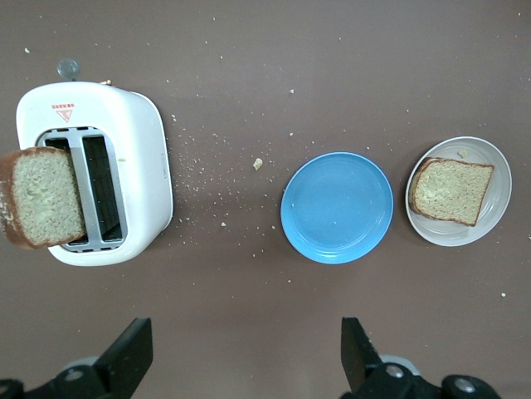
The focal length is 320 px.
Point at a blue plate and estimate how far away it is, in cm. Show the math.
Location: (336, 208)
Edge pixels: (281, 208), (392, 208)
Span in the image = 392 - 281 = 111 px
True span ~ 19.6 cm
Depth = focal length * true span / span in the image = 320 * 19.6 / 111 = 56.5 cm
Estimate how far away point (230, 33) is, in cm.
50.4
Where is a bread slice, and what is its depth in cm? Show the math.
Location: (41, 215)
Edge pixels: (28, 149), (46, 246)
Span in the image = sqrt((46 - 28)**2 + (246 - 149)**2) = 99 px
True span ~ 10.1 cm
Depth = focal length * true span / span in the image = 320 * 10.1 / 99 = 32.6 cm
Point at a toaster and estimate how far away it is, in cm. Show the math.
Location: (109, 128)
Edge pixels: (79, 81), (118, 262)
Span in the image = sqrt((118 - 79)**2 + (262 - 81)**2) = 185 px
True span ~ 21.5 cm
Depth = focal length * true span / span in the image = 320 * 21.5 / 185 = 37.2 cm
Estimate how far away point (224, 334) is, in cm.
61.4
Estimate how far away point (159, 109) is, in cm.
51.9
